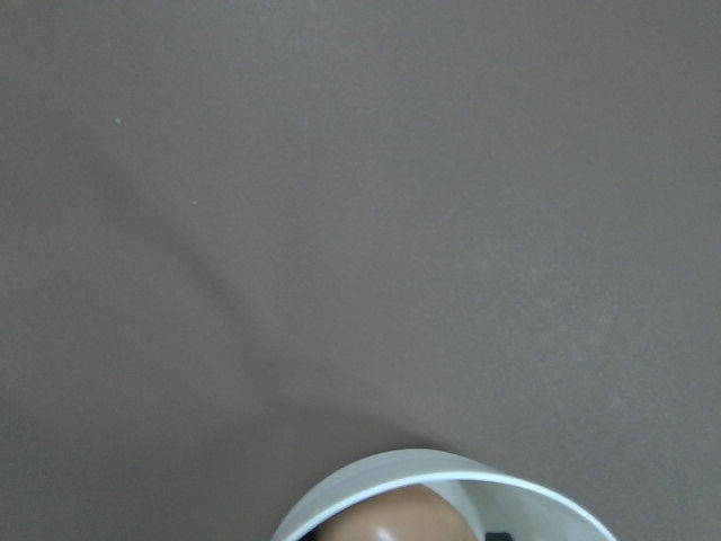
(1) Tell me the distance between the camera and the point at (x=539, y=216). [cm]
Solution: 18.4
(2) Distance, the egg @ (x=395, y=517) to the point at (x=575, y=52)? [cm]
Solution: 16.3
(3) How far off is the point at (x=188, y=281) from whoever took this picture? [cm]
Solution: 16.3
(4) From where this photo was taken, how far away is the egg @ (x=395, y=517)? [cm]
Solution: 14.1
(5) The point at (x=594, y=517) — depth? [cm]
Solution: 19.2
